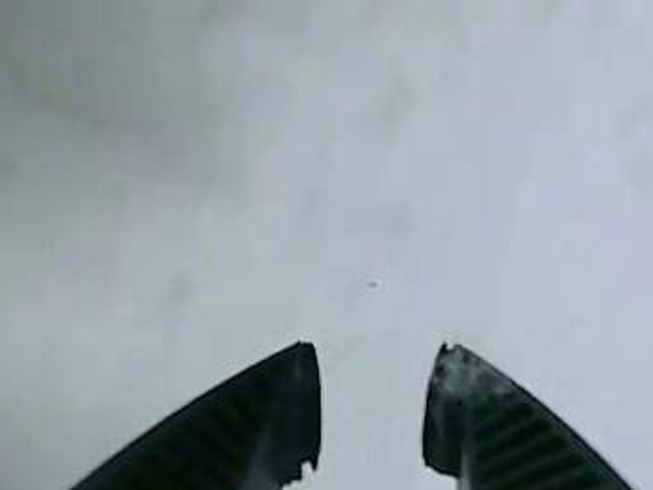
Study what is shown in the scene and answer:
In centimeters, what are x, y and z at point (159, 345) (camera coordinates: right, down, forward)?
(-3.6, 2.2, 18.8)

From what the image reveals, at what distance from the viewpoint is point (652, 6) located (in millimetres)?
196

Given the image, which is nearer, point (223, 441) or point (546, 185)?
point (223, 441)

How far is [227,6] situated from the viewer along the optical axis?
0.180 meters

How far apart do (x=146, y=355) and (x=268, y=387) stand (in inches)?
2.81

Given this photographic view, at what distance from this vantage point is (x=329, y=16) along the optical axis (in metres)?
0.184

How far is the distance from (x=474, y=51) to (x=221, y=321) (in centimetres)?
8.3

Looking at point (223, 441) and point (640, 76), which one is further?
point (640, 76)

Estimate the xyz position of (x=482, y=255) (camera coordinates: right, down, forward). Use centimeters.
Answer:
(3.6, 0.2, 19.8)

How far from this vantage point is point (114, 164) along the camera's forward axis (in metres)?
0.181

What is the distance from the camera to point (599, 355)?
0.679ft

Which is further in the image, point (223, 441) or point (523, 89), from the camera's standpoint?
point (523, 89)

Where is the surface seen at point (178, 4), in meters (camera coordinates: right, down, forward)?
(-0.031, -0.050, 0.178)

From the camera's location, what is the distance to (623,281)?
205 millimetres

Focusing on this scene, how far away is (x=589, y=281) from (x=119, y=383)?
0.367 feet

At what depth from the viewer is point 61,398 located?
18.6cm

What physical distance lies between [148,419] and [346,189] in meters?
0.067

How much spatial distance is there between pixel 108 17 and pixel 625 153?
12.1 cm

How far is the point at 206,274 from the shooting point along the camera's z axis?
0.187 m

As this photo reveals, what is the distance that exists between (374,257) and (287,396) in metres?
0.075

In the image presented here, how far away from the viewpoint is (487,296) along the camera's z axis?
20.0 cm
